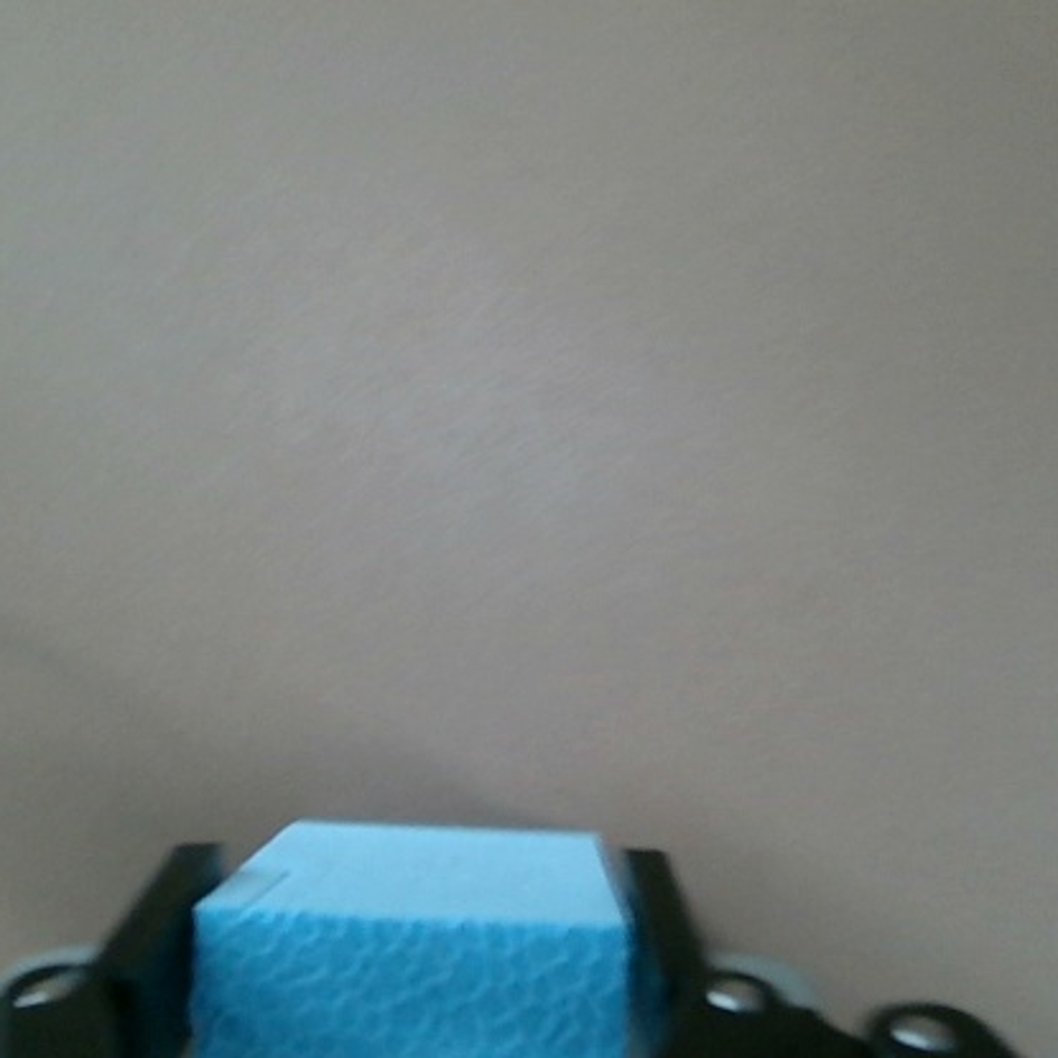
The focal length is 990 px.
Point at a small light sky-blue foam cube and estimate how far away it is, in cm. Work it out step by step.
Location: (404, 982)
Edges: (195, 981), (625, 981)
Span in the image = 625 - 195 = 430 px
True span ≈ 5.7 cm
Depth = focal length × true span / span in the image = 990 × 5.7 / 430 = 13.1 cm
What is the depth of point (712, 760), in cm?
19.2
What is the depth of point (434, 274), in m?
0.203
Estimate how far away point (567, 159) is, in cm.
20.6
